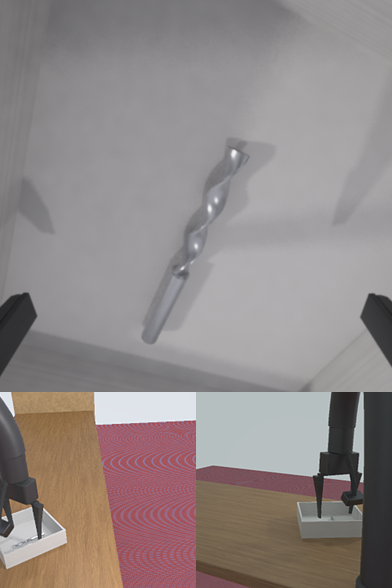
Prompt: How much is the distance from the point at (x=144, y=48) to the tray @ (x=139, y=164)? Roughly is fine. Reply in plain English.
Response: Roughly 36mm in a straight line.

Prompt: Is it the point at (x=245, y=197) or the point at (x=90, y=61) that's closer to the camera? Reply in plain English.
Response: The nearer one is the point at (x=90, y=61).

Prompt: Does the point at (x=18, y=357) or the point at (x=173, y=134) sit farther from the camera? Reply in plain English.
Response: It would be the point at (x=18, y=357).

Prompt: Can you tell how far the point at (x=335, y=168) is from the camera? Roughly is fine. Reply in plain English.
Response: About 97mm.

Prompt: depth from camera for the tray @ (x=139, y=164)
Roughly is fine. Reply in plain English.
Response: 94mm from the camera.

Prompt: Is the point at (x=144, y=48) more than 100mm from where the picture was taken?
Response: No

Prompt: How far is the point at (x=299, y=325) from me, looking through this camera? Roughly is fine. Reply in plain English.
Response: Estimated at 136mm.

